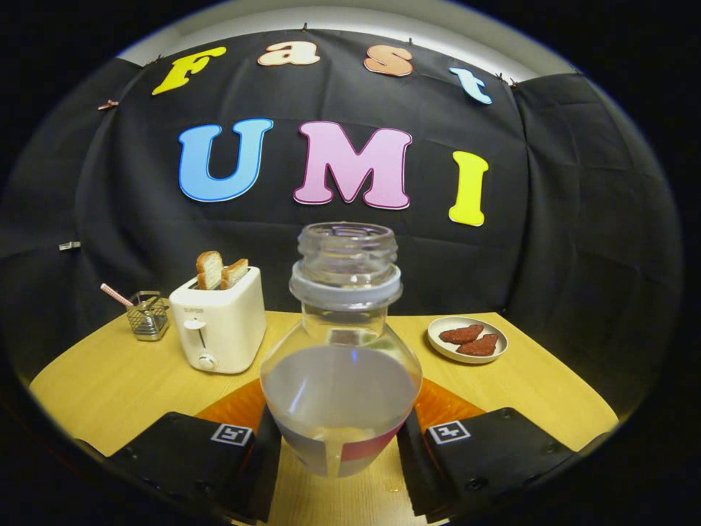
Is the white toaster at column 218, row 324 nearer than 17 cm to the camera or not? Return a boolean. False
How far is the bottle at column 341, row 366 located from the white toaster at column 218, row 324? Somewhere around 30.5 cm.
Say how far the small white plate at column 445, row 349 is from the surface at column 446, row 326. About 14.1 cm apart.
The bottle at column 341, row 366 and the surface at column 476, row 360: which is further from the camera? I think the surface at column 476, row 360.
